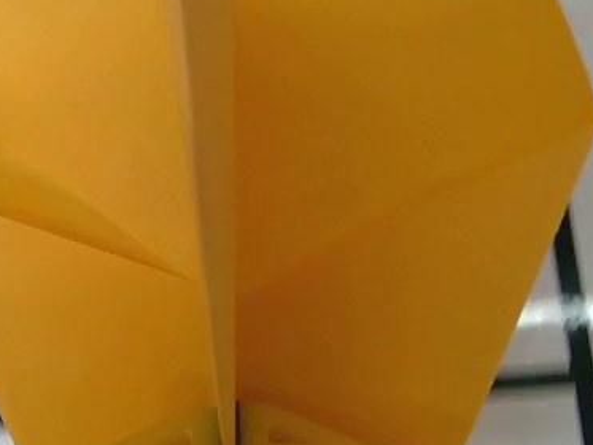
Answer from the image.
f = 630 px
i need the depth for the orange paper plane at pixel (361, 124)
Use cm. Answer: 9.0cm
Give me the range from the camera to the spot at pixel (251, 240). Use cm. Answer: 8.8cm
camera to the spot at pixel (110, 441) distance pls
Use cm. Answer: 9.4cm
